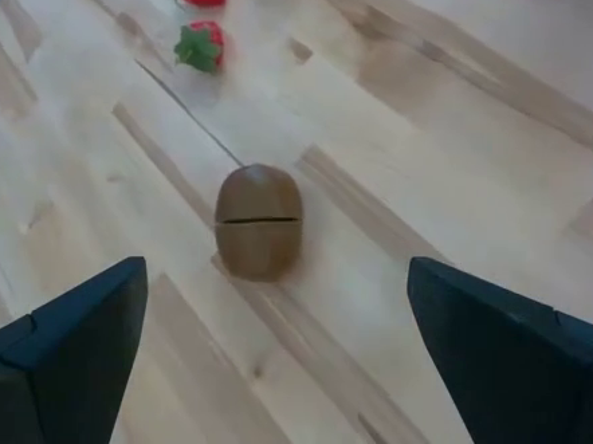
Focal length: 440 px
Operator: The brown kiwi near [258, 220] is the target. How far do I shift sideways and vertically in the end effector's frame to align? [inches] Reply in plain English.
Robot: The gripper should go 0.2 inches to the left and 1.4 inches down.
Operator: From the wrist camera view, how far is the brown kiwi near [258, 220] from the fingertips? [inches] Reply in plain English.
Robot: I estimate 4.7 inches.
